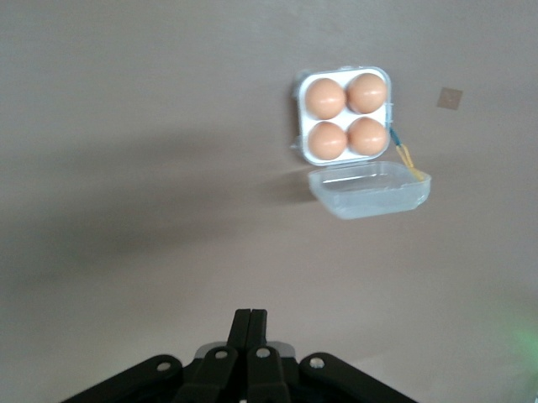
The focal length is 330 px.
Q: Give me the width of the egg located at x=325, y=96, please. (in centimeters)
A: Best guess: 4.1 cm.
